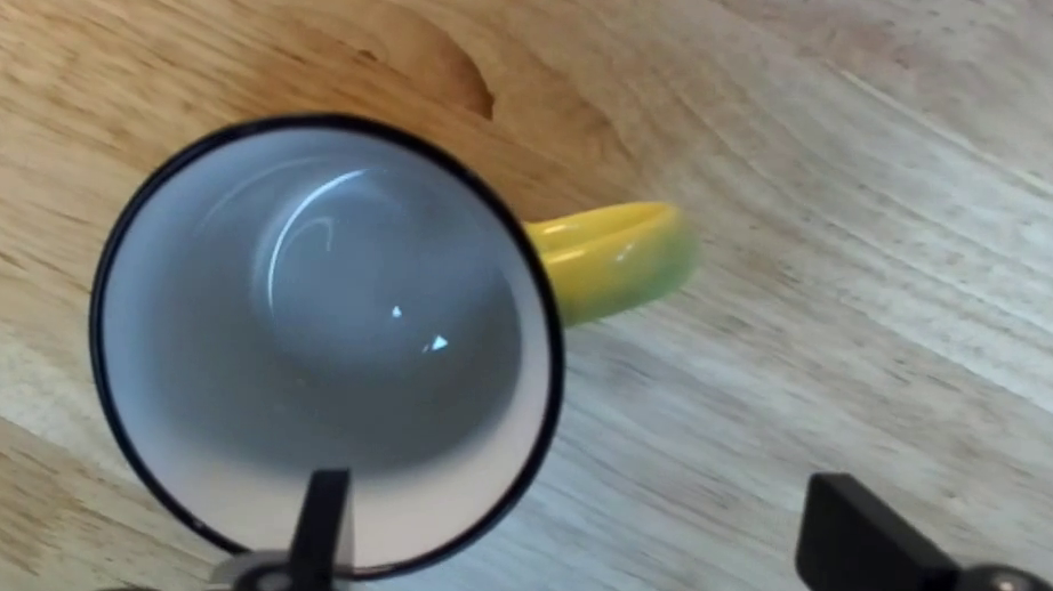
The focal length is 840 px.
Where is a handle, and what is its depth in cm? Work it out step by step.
Position in the image: (616, 250)
Edge pixels: (602, 208), (635, 306)
Size in the image = √((635 − 602)² + (306 − 208)²) = 103 px
Actual size ≈ 2.7 cm
Depth = focal length × actual size / size in the image = 840 × 2.7 / 103 = 22.0 cm
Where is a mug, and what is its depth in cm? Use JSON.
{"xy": [336, 304], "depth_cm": 24.1}
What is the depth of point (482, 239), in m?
0.23
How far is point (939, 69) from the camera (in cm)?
21.3
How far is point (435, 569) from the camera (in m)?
0.28
